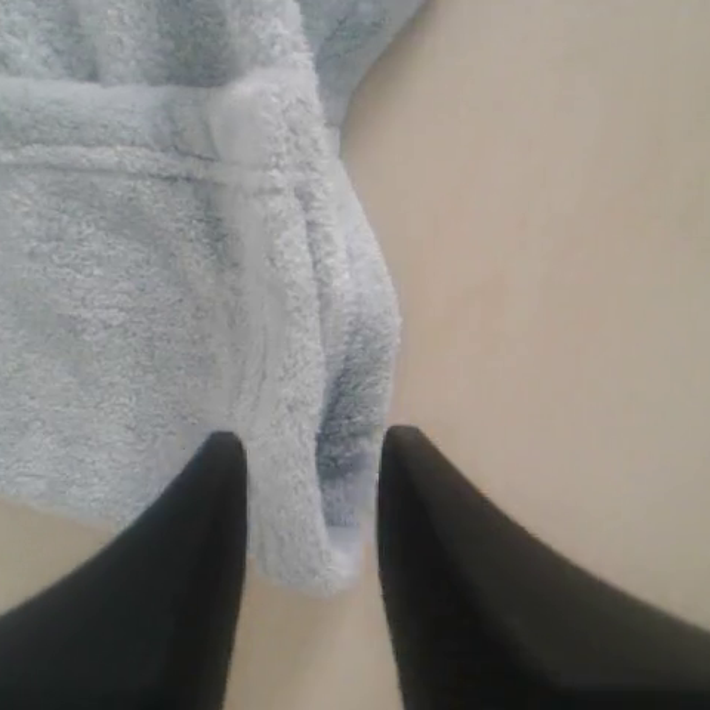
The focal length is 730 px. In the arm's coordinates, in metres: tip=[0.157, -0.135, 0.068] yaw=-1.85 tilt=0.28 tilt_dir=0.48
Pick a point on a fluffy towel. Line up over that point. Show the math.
Fluffy towel: pixel (113, 258)
Spot straight below the gripper: (369, 405)
Offset right in the image ≈ -0.068 m
Offset up in the image ≈ 0.037 m
Image right, in the arm's axes = (cos(yaw), sin(yaw)) = (cos(-1.85), sin(-1.85)) = (-0.276, -0.961)
Image up, in the arm's axes = (-sin(yaw), cos(yaw)) = (0.961, -0.276)
Move = offset right × image right + offset up × image up = -0.068 × (-0.276, -0.961) + 0.037 × (0.961, -0.276) = (0.054, 0.055) m
Goal = tip + move = (0.157, -0.135) + (0.054, 0.055) = (0.211, -0.080) m
Length of the move = √(0.054² + 0.055²) = 0.077 m
Lined up before the move (within 0.02 m)? 0.077 ≥ 0.02, so no
